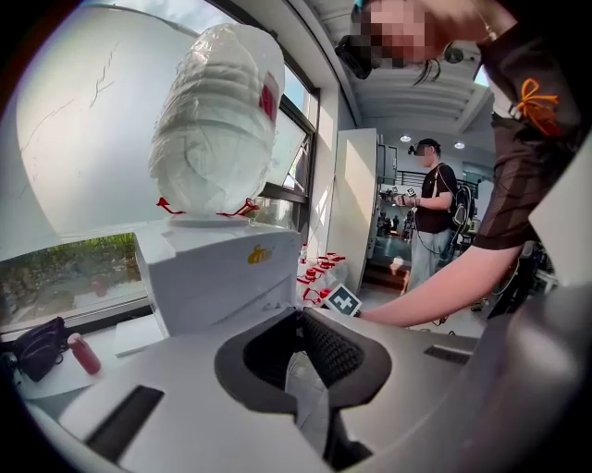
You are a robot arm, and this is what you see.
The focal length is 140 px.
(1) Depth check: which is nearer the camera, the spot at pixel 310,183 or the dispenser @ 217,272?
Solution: The dispenser @ 217,272.
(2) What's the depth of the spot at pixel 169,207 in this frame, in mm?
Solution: Depth: 195mm.
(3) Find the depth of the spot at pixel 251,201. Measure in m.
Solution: 0.262m, roughly.
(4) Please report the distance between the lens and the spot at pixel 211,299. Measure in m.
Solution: Depth: 0.142m.
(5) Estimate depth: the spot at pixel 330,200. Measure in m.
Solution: 1.410m or so.
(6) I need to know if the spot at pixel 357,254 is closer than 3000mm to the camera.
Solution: Yes
